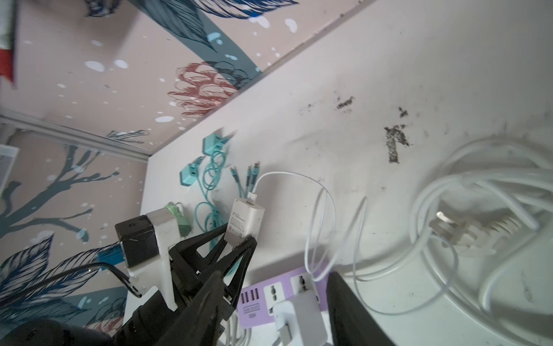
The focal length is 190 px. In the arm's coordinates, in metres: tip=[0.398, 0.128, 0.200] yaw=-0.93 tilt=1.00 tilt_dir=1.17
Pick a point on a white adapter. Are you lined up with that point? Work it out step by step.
White adapter: pixel (298, 320)
Going straight down, the gripper lands at: (369, 259)
Gap right in the picture ≈ -0.054 m
Gap up in the picture ≈ -0.049 m
Picture right, in the arm's axes = (cos(yaw), sin(yaw)) = (cos(-0.93), sin(-0.93)) = (0.598, -0.802)
Picture up, in the arm's axes = (-sin(yaw), cos(yaw)) = (0.802, 0.598)
Move = gap right × picture right + gap up × picture up = -0.054 × (0.598, -0.802) + (-0.049) × (0.802, 0.598) = (-0.072, 0.014) m
Goal = tip + move = (0.398, 0.128) + (-0.072, 0.014) = (0.326, 0.142) m
Length of the move = √((-0.072)² + 0.014²) = 0.073 m
Lined up (within 0.02 m)? 0.073 ≥ 0.02, so no
